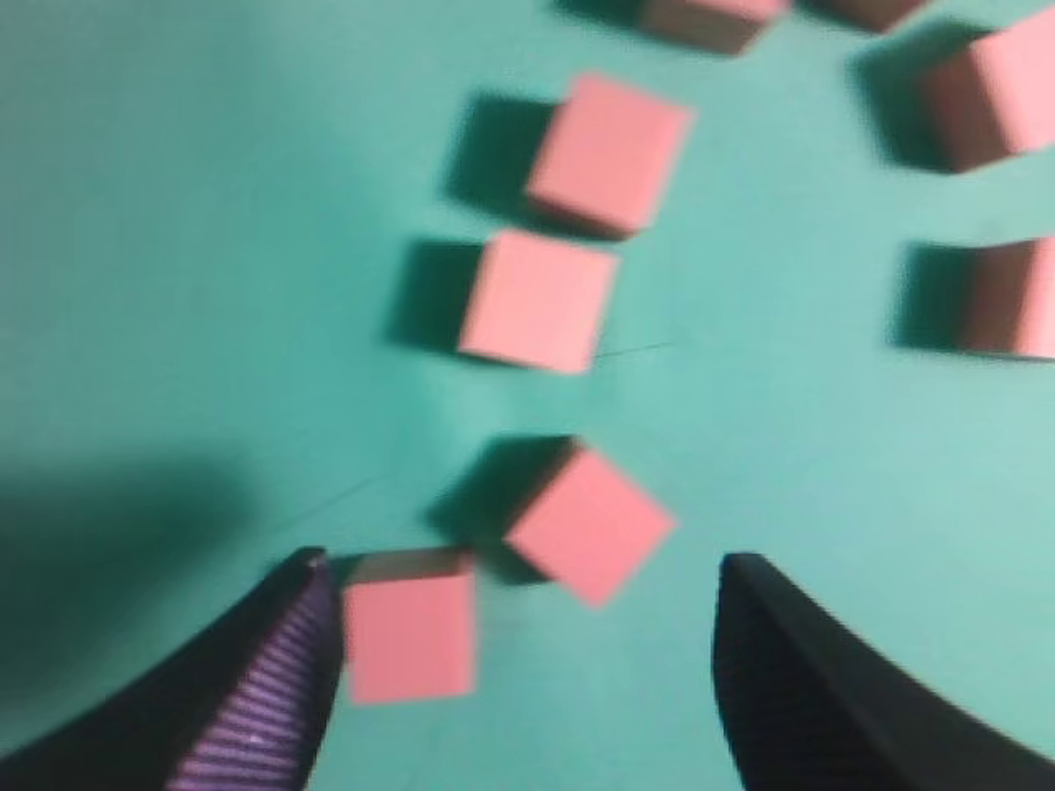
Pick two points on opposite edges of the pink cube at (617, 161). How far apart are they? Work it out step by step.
Real size ~ 3.0 cm
Edge pixels: (546, 134), (666, 180)
Apparent size = sqrt((666 - 546)**2 + (180 - 134)**2) = 129 px
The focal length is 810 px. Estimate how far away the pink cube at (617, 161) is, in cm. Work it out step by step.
Distance from the camera = focal length * real size / apparent size = 810 * 3.0 / 129 = 18.8 cm
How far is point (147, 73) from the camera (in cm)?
21.5
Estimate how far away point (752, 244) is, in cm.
22.3
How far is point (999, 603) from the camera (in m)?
0.236
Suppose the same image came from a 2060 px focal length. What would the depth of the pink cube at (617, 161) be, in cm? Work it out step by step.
Distance from the camera = focal length * real size / apparent size = 2060 * 3.0 / 129 = 47.9 cm
